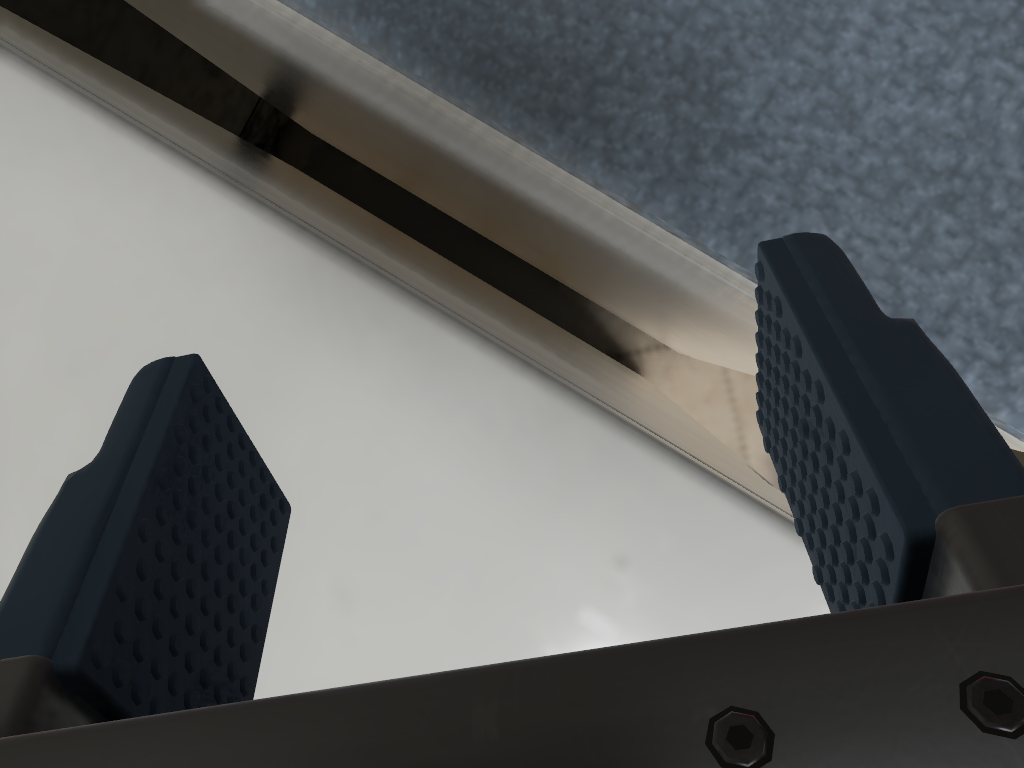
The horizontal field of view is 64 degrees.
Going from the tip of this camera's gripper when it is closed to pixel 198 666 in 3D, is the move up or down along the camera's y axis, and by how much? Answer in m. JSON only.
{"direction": "down", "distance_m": 0.036}

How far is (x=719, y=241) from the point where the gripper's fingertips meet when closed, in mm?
104

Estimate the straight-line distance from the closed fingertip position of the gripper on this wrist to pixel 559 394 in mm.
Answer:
104

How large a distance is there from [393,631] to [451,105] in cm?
15.4

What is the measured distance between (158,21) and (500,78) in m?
0.55

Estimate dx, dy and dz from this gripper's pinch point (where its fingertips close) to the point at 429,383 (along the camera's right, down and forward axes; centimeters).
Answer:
(-2.1, -0.1, 10.5)

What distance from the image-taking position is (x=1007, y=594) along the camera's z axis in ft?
0.20

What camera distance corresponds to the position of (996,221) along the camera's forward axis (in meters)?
0.20

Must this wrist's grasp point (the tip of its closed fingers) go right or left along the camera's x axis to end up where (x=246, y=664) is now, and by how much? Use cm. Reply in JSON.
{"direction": "left", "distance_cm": 3.6}

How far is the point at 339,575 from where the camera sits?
242 mm

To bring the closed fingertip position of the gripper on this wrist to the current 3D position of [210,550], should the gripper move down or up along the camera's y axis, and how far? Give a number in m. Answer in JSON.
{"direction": "down", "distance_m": 0.023}

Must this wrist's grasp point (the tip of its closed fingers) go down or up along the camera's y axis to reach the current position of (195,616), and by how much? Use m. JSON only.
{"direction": "down", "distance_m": 0.030}

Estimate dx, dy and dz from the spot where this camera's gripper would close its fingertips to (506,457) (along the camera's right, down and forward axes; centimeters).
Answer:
(0.1, 2.0, 10.4)

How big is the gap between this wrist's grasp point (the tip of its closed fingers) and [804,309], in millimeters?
50

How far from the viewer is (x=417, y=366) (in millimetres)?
236

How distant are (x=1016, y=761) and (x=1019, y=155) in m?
0.19

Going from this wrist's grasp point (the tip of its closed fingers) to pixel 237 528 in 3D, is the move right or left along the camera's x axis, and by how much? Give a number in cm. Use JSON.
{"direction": "left", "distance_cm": 3.9}

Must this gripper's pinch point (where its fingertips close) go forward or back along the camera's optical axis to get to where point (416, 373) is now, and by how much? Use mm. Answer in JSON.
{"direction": "forward", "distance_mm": 105}

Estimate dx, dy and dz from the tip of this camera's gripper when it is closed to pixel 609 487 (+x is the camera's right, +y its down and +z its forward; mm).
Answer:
(31, 29, 102)

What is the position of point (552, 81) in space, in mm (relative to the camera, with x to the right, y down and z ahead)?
(10, -78, 209)
